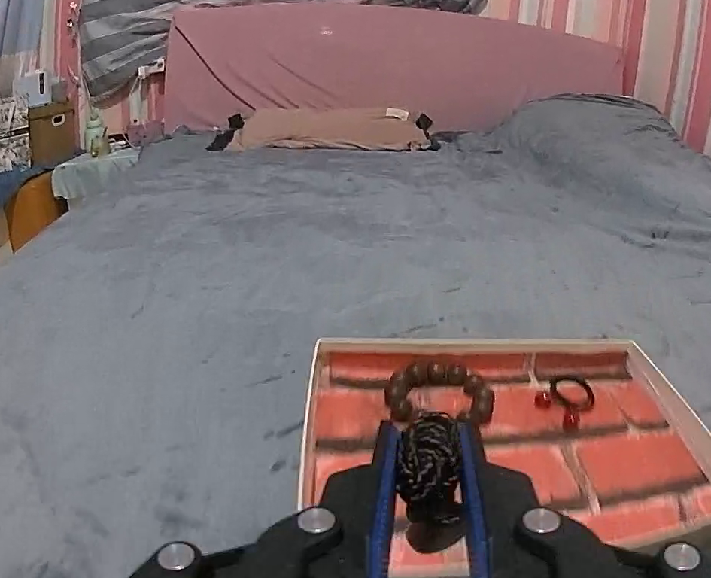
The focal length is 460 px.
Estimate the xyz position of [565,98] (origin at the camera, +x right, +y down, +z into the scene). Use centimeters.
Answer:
(80.3, -76.9, 159.2)

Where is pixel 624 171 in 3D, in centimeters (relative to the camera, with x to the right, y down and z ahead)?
(65.9, -30.6, 99.2)

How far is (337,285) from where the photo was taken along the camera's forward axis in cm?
60.6

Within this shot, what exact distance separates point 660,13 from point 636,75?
1.113ft

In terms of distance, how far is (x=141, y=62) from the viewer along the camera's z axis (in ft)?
5.52

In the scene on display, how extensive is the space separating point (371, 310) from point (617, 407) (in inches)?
11.71

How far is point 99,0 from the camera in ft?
4.92

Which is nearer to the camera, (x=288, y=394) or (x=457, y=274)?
(x=288, y=394)

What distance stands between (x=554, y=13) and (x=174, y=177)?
1781 millimetres

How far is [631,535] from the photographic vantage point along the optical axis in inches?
9.93

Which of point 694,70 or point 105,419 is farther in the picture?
point 694,70

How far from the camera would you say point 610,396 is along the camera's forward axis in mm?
396

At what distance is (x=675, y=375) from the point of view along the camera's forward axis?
42.5 centimetres

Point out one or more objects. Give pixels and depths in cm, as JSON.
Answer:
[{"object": "grey bedspread", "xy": [124, 307], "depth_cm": 53.9}]

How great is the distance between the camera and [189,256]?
2.229 feet

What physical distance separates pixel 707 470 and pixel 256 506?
366 mm

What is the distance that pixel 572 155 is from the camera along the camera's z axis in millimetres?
1234

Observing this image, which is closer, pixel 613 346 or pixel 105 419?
pixel 105 419
